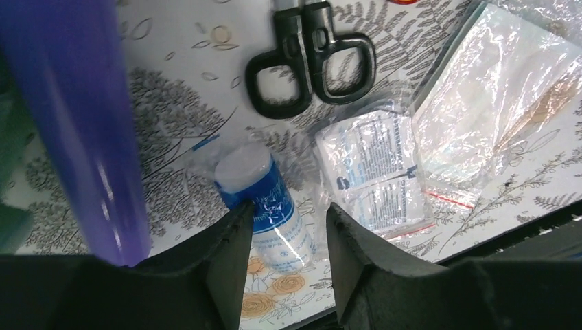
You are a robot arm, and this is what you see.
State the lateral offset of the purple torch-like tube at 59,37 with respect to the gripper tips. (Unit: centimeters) Left by 6.8 centimeters.
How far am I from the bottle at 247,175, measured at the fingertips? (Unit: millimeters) Approx. 26 millimeters.
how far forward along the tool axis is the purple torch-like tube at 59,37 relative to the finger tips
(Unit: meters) Approx. 0.005 meters.
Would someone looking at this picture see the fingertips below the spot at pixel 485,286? No.
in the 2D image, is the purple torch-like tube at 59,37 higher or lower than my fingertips Higher.
